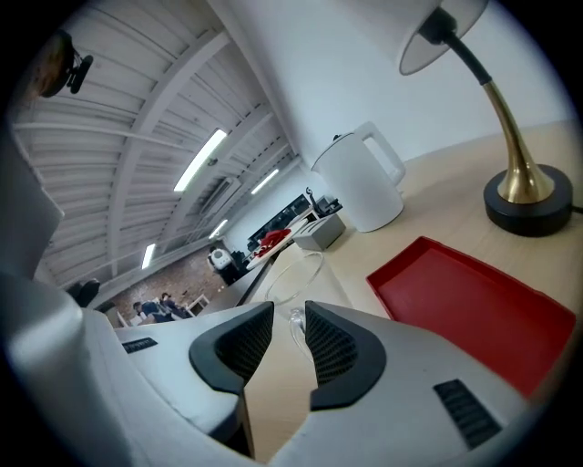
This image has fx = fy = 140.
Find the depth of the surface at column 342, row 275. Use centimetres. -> About 27.9 cm.
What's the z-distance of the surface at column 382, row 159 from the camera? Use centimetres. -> Estimated at 92.9 cm.
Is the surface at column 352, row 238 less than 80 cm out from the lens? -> yep
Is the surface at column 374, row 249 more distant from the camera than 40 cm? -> nope
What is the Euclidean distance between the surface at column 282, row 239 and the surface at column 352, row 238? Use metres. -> It's about 1.355 m.
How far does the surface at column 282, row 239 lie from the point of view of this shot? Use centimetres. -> I'd say 171.3 cm.
